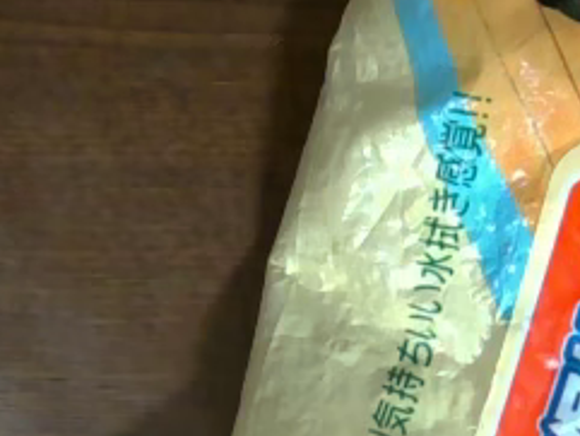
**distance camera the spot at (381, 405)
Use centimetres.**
15.5 cm

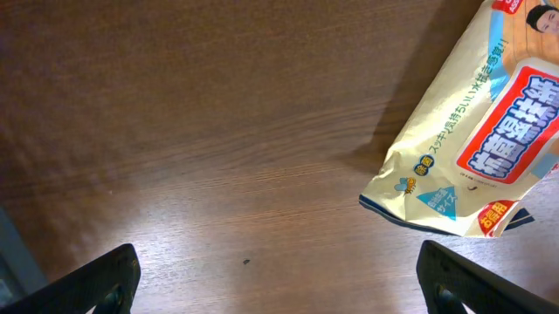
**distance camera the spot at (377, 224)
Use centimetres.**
29.8 cm

